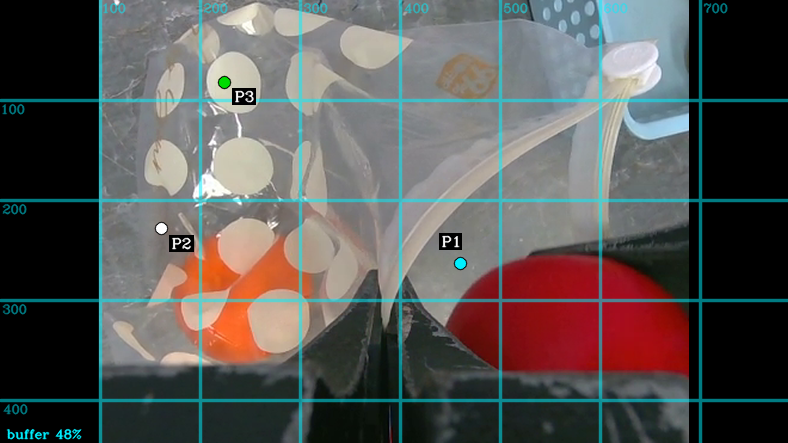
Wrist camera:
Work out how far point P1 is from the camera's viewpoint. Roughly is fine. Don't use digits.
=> Fourteen inches
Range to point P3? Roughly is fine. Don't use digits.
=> Eleven inches
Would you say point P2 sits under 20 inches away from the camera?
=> Yes
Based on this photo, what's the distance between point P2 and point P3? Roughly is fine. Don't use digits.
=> Four inches
